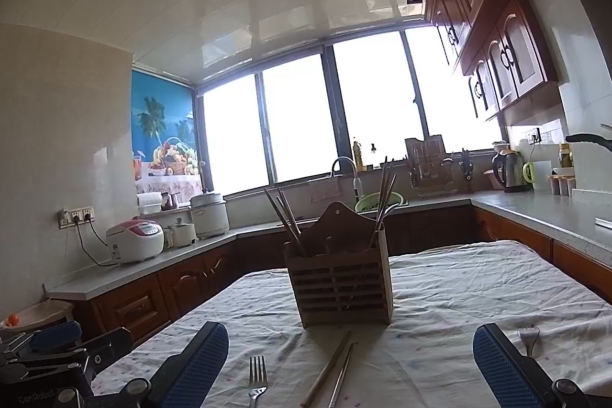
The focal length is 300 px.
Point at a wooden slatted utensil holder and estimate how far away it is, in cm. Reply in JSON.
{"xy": [341, 284], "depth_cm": 42.8}
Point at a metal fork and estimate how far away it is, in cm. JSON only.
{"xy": [259, 381], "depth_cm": 31.3}
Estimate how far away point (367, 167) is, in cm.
214.3
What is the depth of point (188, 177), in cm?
231.4
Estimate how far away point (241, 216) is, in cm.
242.5
